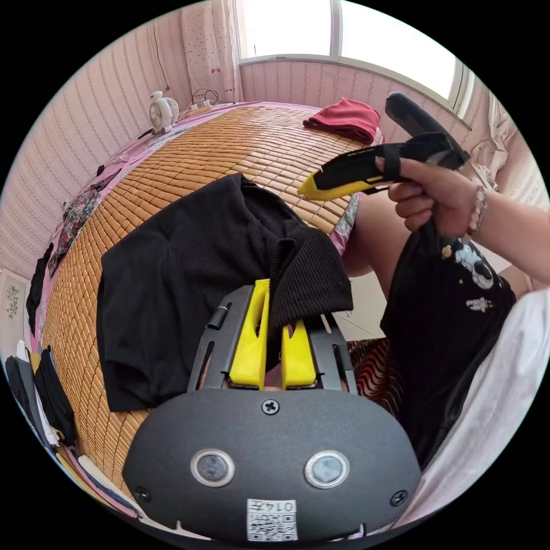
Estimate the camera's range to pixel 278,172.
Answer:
Roughly 330 millimetres from the viewpoint.
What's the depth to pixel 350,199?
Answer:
Close to 305 millimetres.
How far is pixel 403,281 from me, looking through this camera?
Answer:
Roughly 204 millimetres.
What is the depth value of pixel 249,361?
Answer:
67 millimetres or so.
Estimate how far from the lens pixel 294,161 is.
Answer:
I'd estimate 348 millimetres.
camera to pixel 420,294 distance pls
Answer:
Depth: 171 millimetres.
